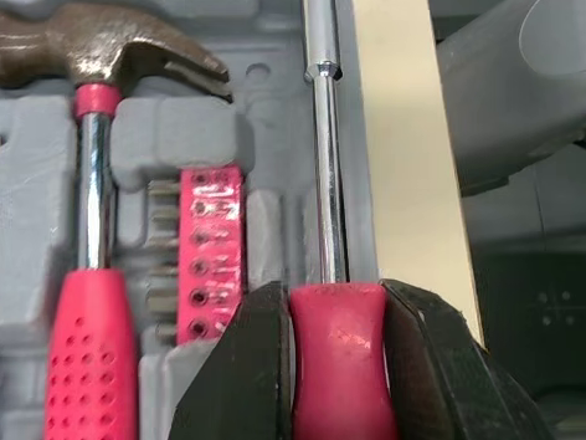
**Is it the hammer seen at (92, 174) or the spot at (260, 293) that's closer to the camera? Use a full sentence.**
In the comparison between the hammer seen at (92, 174) and the spot at (260, 293), the closer to the camera is the spot at (260, 293).

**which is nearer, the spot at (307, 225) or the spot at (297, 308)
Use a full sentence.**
In the comparison between the spot at (307, 225) and the spot at (297, 308), the closer to the camera is the spot at (297, 308).

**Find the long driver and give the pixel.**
(325, 162)

